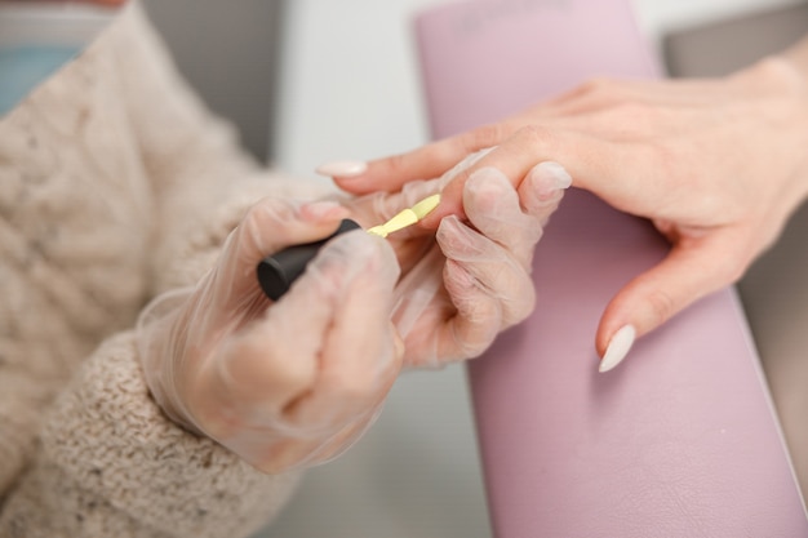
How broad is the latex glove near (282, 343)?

About 4.1 inches.

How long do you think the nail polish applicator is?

About 3.0 inches.

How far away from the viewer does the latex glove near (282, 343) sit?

About 13.6 inches.

